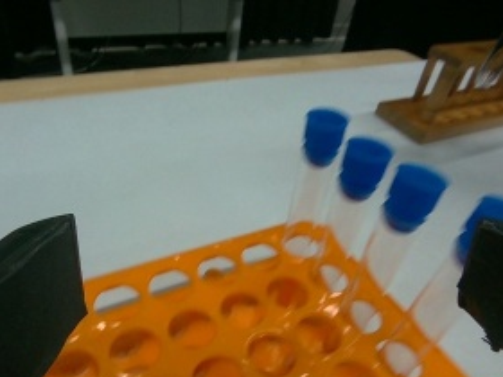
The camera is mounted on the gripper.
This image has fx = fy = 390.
How far back from the lens is the blue screw cap at pixel (367, 158)? Answer in a sentence.
The z-distance from the camera to the blue screw cap at pixel (367, 158) is 13.1 centimeters.
The blue screw cap at pixel (367, 158) and the glossy orange perforated rack at pixel (216, 345): distance? Answer in a sentence.
The 3D distance between the blue screw cap at pixel (367, 158) and the glossy orange perforated rack at pixel (216, 345) comes to 8.7 centimeters.
How much does the blue screw cap at pixel (367, 158) measure along its longest side? Answer in a sentence.
Measured along its longest side, the blue screw cap at pixel (367, 158) is about 2.2 centimeters.
distance camera the glossy orange perforated rack
Answer in a sentence.
From the lens, the glossy orange perforated rack is about 14.7 centimeters away.
Looking at the blue screw cap at pixel (367, 158), how wide is it? Answer in a sentence.
Edge to edge, the blue screw cap at pixel (367, 158) spans 1.3 centimeters.
